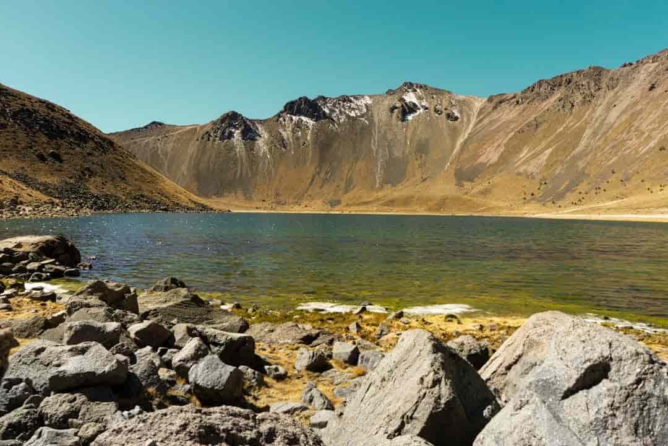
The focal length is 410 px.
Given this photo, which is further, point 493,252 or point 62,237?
point 493,252

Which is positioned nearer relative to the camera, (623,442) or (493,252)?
(623,442)

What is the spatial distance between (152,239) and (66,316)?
5550 centimetres

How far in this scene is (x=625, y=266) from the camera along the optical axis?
41594 millimetres

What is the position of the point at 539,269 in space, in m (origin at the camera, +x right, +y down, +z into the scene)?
(20.61, 4.62, 40.84)

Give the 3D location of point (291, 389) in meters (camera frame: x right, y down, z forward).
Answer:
(-1.28, 4.95, 12.09)

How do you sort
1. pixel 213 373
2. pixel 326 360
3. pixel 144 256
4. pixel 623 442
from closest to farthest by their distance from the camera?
pixel 623 442 → pixel 213 373 → pixel 326 360 → pixel 144 256

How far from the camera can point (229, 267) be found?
41094 millimetres

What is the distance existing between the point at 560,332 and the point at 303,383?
27.8 ft

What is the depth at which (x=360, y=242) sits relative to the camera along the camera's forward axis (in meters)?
68.3

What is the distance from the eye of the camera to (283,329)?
18859 mm

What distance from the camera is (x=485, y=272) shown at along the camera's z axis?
38.6 meters

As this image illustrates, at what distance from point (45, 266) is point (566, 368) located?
3908 cm

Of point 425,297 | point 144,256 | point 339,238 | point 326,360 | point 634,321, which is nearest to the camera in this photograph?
point 326,360

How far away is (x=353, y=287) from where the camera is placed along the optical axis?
107 ft

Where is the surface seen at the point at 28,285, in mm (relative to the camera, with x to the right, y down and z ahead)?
(-21141, 4339, 28172)

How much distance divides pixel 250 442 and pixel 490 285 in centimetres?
3074

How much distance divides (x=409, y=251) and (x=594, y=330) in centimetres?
5045

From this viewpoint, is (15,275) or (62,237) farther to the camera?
(62,237)

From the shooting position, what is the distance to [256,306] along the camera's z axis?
83.2ft

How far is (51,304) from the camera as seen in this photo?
844 inches

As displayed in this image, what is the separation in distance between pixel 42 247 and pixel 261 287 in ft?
69.6

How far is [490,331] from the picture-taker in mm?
20109
